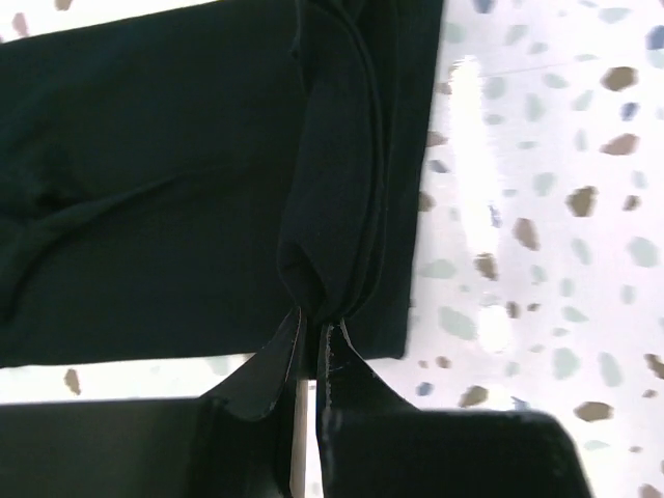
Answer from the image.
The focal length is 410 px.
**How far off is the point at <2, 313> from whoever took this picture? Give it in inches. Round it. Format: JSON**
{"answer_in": 11}

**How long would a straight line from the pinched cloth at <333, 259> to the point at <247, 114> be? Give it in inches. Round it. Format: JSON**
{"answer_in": 6}

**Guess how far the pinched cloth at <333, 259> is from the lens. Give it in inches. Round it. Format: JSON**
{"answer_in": 6}

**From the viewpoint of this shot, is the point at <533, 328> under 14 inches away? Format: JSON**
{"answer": true}

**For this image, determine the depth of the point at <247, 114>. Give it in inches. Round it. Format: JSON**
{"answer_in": 10}

